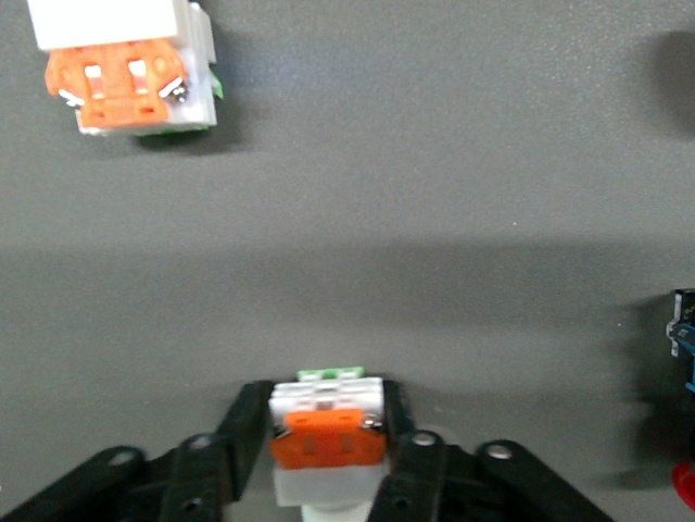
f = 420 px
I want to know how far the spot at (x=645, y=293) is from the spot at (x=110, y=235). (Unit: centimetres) 18.9 centimetres
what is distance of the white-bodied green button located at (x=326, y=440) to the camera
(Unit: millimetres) 127 millimetres
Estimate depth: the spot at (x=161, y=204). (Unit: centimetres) 14.4 centimetres
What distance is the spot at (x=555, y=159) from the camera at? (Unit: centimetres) 13.7 centimetres
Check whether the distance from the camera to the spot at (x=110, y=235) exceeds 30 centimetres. No
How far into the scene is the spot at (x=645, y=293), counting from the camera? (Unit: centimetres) 14.6 centimetres
